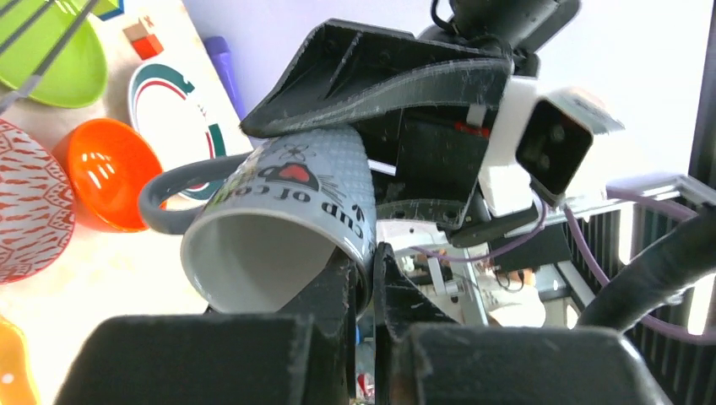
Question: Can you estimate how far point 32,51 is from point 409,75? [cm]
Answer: 39.3 centimeters.

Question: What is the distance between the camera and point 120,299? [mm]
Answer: 375 millimeters.

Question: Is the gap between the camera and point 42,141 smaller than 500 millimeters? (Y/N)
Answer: Y.

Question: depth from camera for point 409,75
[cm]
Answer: 15.7 centimeters.

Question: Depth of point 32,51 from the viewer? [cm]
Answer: 34.3 centimeters.

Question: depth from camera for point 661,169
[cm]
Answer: 85.8 centimeters.

